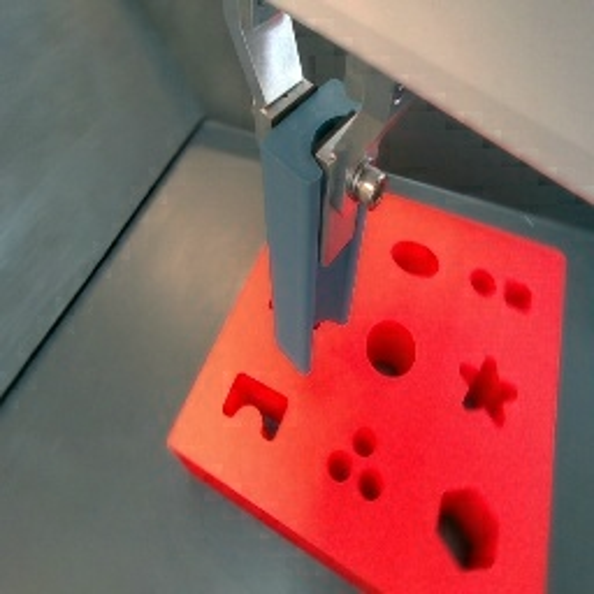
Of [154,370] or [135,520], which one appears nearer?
[135,520]

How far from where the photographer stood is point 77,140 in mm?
389

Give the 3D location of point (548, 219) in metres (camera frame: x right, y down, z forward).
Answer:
(0.262, -0.059, 0.363)

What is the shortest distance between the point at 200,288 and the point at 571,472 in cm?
32.8

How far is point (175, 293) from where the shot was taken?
1.189 feet

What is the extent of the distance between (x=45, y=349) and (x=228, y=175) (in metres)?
0.24

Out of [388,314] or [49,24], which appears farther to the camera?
[49,24]

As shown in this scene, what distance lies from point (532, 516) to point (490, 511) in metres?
0.02

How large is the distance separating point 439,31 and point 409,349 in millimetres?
224

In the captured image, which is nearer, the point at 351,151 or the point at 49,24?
the point at 351,151

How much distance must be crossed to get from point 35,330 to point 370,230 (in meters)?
0.32

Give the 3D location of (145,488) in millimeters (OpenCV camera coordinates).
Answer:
(-113, 112, 281)

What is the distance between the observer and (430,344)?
0.852ft

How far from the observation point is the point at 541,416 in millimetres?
230

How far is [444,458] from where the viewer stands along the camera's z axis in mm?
225

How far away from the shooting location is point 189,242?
391 mm

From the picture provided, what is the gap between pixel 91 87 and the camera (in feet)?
1.33

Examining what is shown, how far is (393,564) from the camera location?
0.20 metres

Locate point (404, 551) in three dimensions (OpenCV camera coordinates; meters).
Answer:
(0.065, 0.109, 0.205)

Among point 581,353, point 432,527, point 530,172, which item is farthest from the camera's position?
point 530,172

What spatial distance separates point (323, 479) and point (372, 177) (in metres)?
0.16

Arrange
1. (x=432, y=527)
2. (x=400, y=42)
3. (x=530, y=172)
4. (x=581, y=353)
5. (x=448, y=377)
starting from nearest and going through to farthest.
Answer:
(x=400, y=42) < (x=432, y=527) < (x=448, y=377) < (x=581, y=353) < (x=530, y=172)

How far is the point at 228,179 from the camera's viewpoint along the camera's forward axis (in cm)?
43.1
